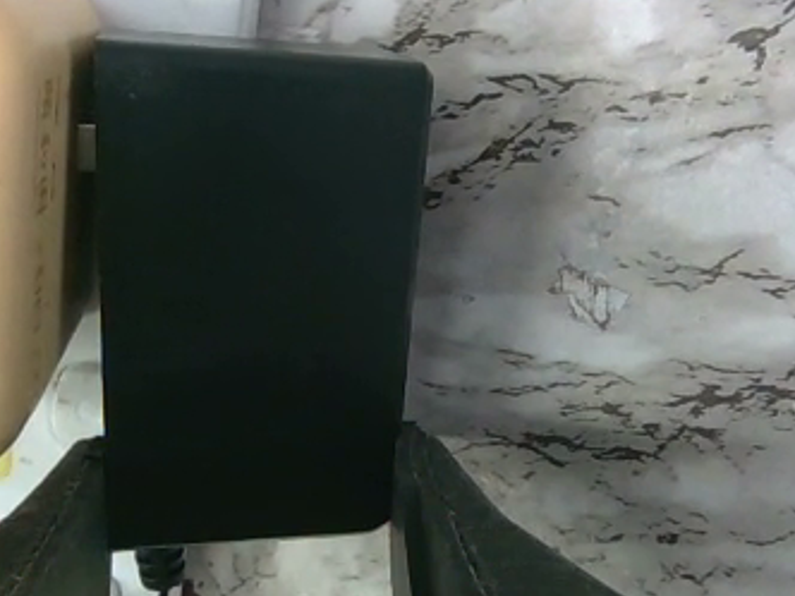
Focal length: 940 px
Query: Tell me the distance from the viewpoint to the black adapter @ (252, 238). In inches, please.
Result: It's about 4.8 in away.
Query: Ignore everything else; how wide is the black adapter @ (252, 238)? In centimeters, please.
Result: Looks like 4.2 cm.
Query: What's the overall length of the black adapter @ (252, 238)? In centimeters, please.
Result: Around 7.0 cm long.
